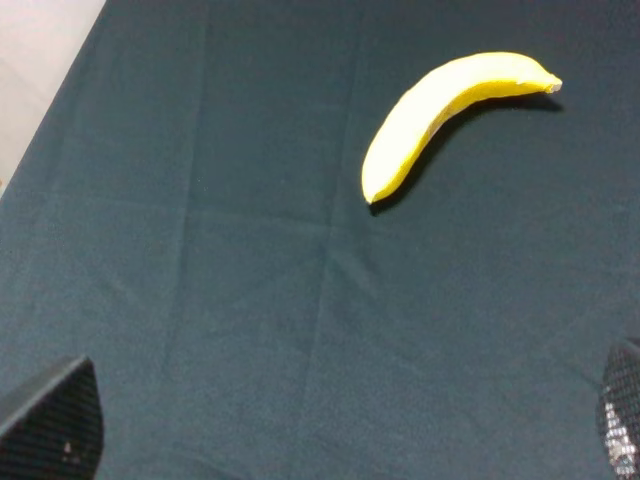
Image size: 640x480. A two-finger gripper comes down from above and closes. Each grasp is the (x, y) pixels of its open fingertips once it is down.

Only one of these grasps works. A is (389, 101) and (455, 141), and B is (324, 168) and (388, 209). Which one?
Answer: A

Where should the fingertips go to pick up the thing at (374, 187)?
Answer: [[414, 74], [468, 146]]

